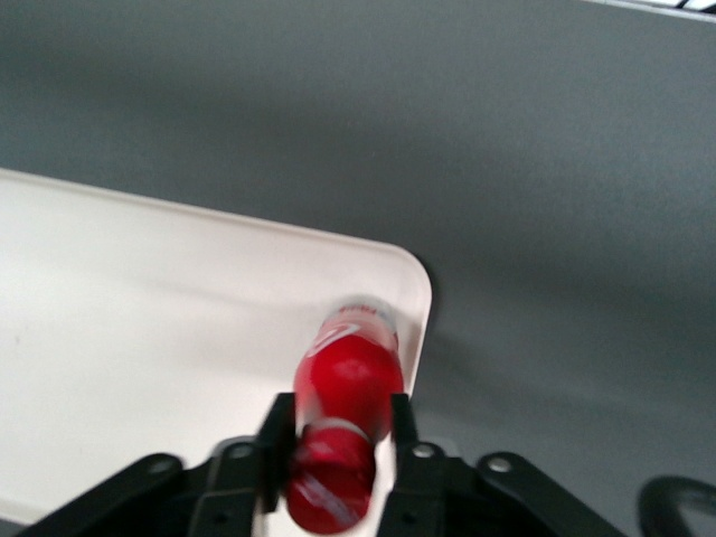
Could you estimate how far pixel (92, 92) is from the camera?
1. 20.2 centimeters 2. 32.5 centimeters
2
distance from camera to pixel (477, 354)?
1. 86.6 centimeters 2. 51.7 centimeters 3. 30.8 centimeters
3
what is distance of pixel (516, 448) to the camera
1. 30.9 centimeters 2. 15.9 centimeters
1
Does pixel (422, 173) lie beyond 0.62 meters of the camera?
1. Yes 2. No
2
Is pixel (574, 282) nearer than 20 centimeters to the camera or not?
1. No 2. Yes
1
